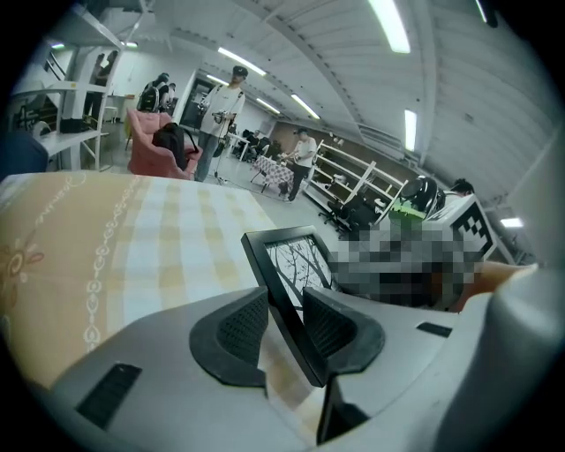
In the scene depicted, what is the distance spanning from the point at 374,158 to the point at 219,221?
449.9cm

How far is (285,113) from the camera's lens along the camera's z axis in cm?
467.1

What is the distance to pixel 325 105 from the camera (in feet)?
9.844

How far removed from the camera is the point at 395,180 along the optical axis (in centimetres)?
259.1

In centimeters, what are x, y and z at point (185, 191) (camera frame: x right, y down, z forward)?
(-21.9, -7.0, 26.0)

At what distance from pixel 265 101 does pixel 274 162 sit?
12.761 ft

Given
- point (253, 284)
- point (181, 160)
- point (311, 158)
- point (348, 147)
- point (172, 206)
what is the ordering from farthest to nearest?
point (348, 147) > point (311, 158) > point (181, 160) > point (172, 206) > point (253, 284)

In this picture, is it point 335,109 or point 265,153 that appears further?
point 265,153

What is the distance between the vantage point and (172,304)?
103 millimetres

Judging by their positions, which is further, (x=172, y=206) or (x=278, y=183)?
(x=278, y=183)

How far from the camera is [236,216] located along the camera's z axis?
0.282 m

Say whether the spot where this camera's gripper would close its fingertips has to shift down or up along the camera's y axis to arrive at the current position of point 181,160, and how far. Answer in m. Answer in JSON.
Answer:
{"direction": "up", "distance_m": 0.613}

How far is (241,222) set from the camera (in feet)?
0.911

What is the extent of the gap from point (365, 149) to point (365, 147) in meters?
0.067

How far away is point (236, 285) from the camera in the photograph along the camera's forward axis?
162 mm

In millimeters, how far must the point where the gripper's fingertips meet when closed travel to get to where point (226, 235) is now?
160

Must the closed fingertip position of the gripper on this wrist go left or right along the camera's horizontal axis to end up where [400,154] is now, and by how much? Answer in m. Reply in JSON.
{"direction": "right", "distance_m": 3.045}

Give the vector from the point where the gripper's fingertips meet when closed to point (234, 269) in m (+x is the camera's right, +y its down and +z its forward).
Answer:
(-0.077, 0.015, 0.070)

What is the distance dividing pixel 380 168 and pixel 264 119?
4.947 meters

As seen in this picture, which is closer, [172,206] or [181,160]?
[172,206]

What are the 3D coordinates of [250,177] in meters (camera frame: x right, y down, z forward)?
(-0.818, -1.121, 3.237)

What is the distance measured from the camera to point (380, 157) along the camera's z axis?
3.112 meters

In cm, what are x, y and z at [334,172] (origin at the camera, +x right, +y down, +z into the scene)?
(163.6, -157.7, 395.1)

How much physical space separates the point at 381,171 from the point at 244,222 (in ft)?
12.572

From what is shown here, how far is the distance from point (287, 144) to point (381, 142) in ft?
10.967

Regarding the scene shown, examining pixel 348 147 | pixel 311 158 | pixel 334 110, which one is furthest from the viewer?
pixel 348 147

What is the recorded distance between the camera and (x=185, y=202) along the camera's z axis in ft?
0.763
